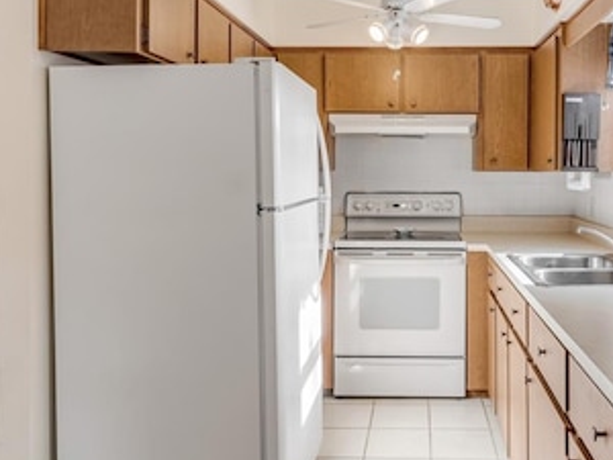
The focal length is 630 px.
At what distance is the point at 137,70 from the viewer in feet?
7.17

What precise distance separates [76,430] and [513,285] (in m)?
1.67

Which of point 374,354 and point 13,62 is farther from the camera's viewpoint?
point 374,354

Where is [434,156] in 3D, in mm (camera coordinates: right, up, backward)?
(862, 493, -4119)

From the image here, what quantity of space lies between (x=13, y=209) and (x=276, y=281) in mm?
883

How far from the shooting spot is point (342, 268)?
3665 millimetres

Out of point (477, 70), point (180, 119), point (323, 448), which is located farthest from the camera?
point (477, 70)

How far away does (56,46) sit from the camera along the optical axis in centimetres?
220

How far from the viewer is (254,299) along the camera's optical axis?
7.28ft

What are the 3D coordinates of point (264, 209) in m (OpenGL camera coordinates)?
(-0.13, 0.07, -2.19)

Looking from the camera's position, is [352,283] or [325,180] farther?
[352,283]

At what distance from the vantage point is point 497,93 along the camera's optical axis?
12.2 feet

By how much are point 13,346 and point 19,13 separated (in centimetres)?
109

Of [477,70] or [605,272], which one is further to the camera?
[477,70]

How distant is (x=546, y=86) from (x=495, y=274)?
111 centimetres

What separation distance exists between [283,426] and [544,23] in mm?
2580

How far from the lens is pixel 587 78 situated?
10.1 feet

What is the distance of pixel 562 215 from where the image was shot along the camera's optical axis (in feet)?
13.1

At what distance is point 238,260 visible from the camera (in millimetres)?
2211

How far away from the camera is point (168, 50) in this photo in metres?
2.40

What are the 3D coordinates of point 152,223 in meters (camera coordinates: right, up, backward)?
(-0.50, 0.03, -2.24)

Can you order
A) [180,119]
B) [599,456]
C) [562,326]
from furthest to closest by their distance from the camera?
[180,119] > [562,326] > [599,456]

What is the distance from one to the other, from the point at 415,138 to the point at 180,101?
2.26 m
